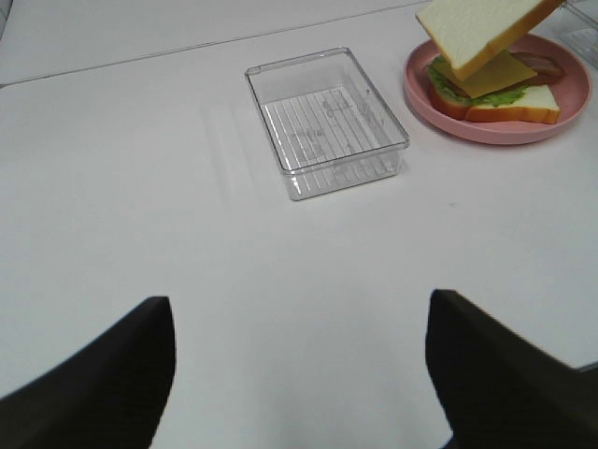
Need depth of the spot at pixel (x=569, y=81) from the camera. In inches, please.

Around 21.7 inches.

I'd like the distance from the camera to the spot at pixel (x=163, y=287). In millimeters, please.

That's 419 millimeters.

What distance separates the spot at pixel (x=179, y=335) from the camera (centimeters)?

That's 38.7 centimeters.

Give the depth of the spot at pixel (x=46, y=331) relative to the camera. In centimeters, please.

It's about 39.8 centimeters away.

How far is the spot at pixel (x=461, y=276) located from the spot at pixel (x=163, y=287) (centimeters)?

They're about 26.6 centimeters apart.

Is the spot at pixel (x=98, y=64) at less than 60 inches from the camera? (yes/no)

Yes

